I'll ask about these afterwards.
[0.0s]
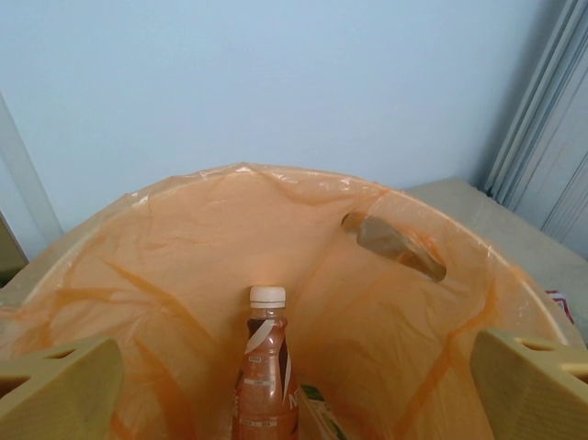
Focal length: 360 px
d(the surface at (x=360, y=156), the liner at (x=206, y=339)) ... 50.8 cm
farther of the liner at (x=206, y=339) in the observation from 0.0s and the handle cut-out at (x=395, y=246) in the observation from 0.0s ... the liner
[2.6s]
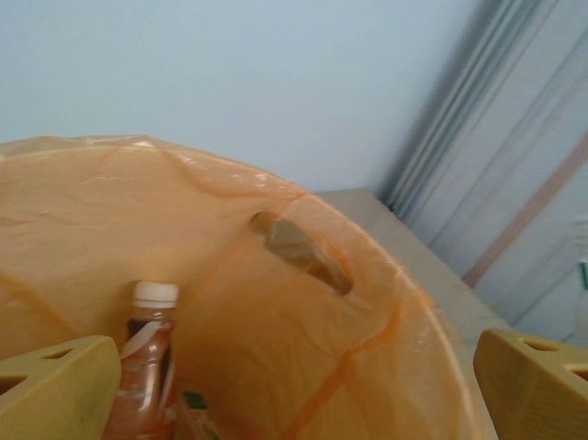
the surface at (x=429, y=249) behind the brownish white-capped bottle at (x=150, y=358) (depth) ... 53.0 cm
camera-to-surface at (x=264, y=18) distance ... 52.6 cm
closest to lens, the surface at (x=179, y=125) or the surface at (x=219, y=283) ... the surface at (x=219, y=283)
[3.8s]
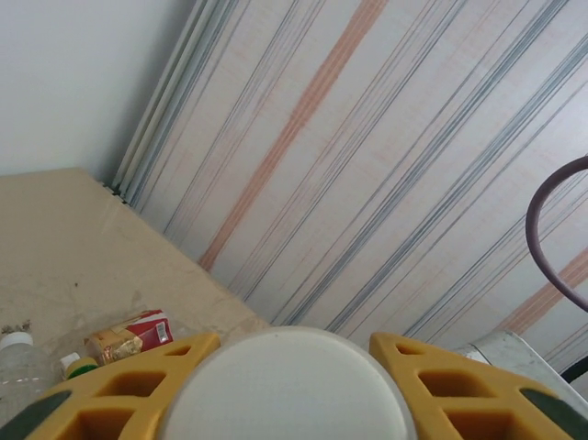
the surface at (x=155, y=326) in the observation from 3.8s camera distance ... 46.0 cm
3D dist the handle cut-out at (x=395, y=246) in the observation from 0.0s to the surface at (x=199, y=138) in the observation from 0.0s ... 40.8 cm
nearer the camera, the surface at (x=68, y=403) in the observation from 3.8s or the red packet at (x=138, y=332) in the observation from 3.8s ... the surface at (x=68, y=403) in the observation from 3.8s
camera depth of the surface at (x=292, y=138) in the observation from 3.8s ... 67.0 cm
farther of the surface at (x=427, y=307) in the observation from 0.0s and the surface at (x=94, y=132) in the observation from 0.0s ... the surface at (x=94, y=132) in the observation from 0.0s
